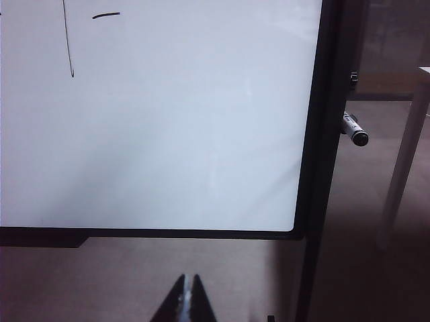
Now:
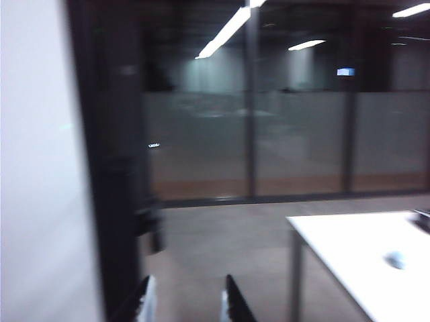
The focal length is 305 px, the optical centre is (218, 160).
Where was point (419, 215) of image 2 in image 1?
out of view
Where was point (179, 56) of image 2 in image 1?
out of view
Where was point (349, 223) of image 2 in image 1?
out of view
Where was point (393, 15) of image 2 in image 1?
out of view
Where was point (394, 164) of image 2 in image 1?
out of view
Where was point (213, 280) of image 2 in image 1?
hidden
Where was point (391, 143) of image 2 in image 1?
out of view
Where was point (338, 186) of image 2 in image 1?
out of view
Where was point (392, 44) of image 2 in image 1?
out of view
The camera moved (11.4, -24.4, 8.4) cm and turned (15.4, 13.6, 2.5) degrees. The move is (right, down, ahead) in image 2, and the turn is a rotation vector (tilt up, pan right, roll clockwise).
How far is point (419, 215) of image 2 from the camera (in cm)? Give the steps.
Match in image 1: out of view, so can't triangulate
Depth by eye ≈ 105.5 cm
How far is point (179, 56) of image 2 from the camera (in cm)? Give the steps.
Match in image 1: out of view, so can't triangulate
Depth by eye ≈ 242.2 cm
